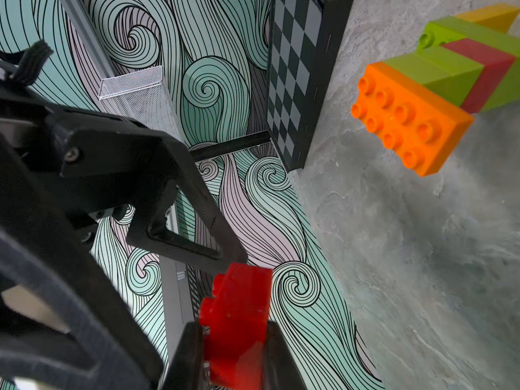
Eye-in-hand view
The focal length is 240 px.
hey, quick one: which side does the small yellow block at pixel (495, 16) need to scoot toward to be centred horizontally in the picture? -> left
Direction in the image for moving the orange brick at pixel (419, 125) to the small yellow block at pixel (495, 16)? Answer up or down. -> up
